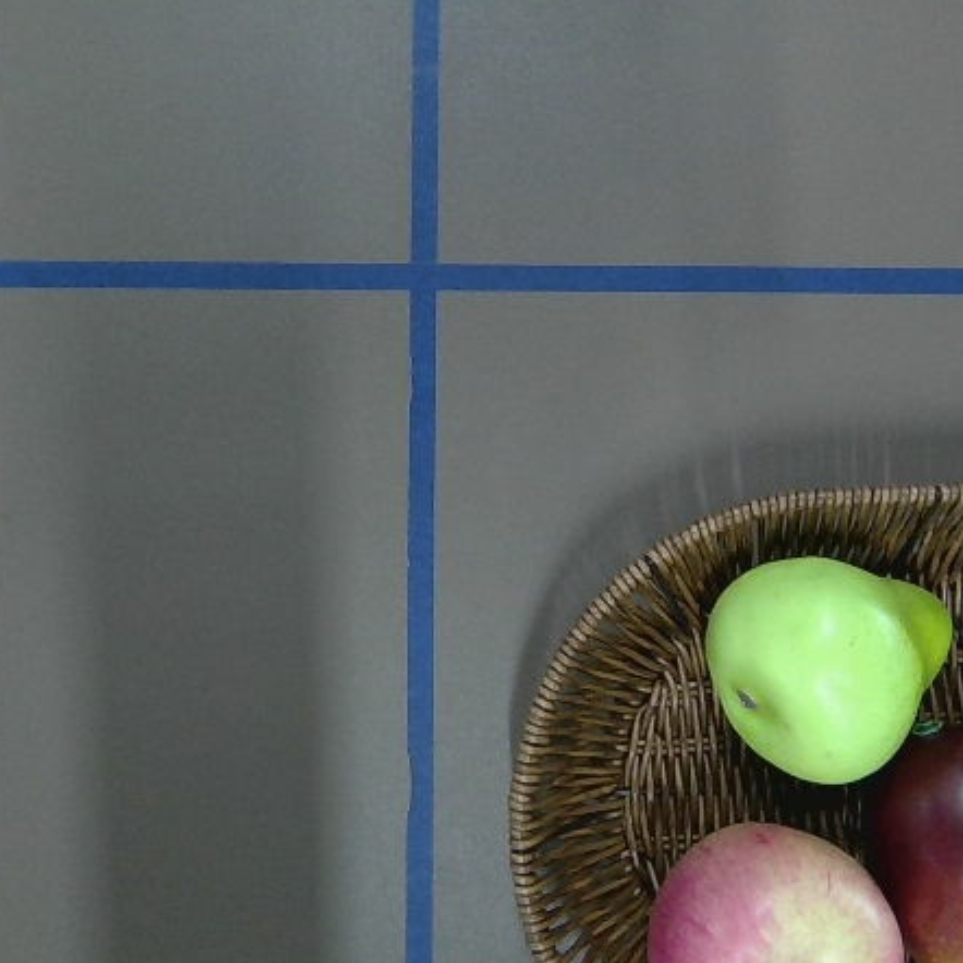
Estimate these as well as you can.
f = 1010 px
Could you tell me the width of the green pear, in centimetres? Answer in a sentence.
The width across the green pear works out to 7.1 cm.
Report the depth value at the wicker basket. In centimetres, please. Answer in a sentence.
The wicker basket appears at a camera distance of 37.5 cm.
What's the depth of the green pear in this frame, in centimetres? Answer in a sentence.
The depth of the green pear is 31.8 cm.
